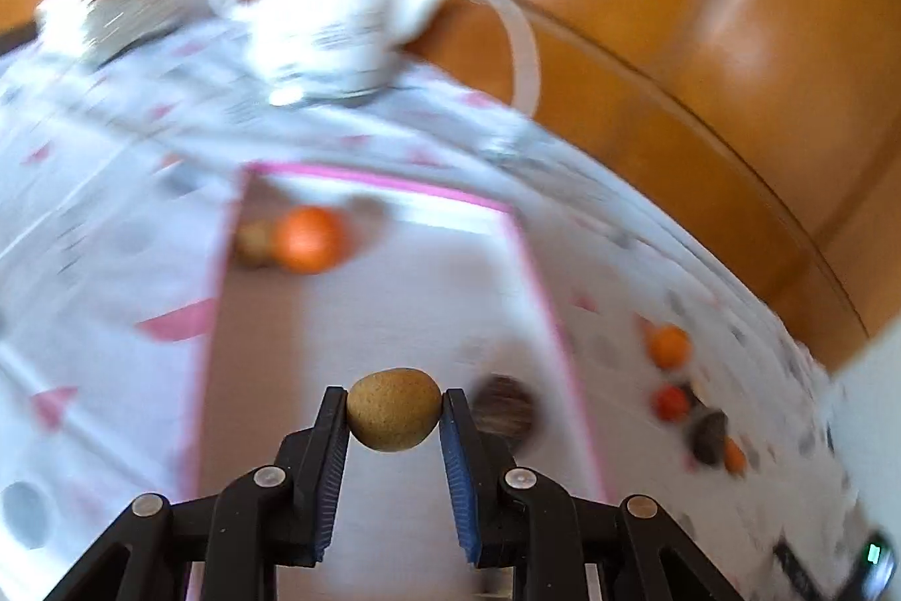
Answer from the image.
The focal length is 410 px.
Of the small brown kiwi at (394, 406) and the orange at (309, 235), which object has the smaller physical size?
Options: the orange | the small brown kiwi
the small brown kiwi

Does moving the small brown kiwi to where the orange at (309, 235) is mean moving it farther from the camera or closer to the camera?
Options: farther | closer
farther

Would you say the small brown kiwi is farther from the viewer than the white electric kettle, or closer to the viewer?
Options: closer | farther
closer

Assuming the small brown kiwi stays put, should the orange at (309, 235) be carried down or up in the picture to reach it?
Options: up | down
down

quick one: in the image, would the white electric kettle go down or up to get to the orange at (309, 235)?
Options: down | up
down

